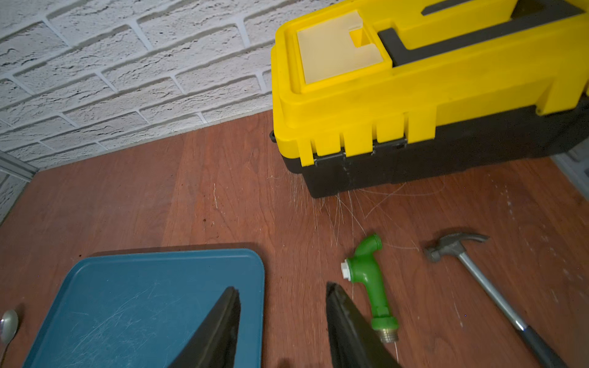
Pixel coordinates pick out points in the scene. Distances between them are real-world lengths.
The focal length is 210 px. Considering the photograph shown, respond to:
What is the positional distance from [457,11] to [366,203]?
0.206 metres

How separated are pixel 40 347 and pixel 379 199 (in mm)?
565

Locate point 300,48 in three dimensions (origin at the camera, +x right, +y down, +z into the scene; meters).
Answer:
(0.017, -0.136, 0.227)

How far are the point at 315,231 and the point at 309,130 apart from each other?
15.6 cm

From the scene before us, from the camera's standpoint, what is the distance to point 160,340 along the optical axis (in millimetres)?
282

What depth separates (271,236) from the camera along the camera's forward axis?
12.23 inches

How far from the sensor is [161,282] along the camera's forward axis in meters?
0.323

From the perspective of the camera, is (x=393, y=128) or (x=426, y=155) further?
(x=426, y=155)

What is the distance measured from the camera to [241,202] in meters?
0.357

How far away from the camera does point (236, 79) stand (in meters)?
0.436

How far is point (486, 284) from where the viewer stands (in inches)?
8.35

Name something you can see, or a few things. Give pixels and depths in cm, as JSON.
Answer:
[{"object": "green nozzle", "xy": [371, 284], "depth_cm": 22.7}, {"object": "hammer", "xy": [488, 286], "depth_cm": 21.1}]

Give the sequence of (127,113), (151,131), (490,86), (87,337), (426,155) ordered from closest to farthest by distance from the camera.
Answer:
(490,86), (426,155), (87,337), (127,113), (151,131)

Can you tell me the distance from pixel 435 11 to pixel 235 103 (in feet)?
1.267

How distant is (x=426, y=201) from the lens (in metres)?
0.274

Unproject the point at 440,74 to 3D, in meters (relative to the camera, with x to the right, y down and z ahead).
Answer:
(0.119, -0.076, 0.157)

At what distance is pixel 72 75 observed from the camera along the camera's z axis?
399 mm

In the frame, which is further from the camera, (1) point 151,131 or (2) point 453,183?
(1) point 151,131
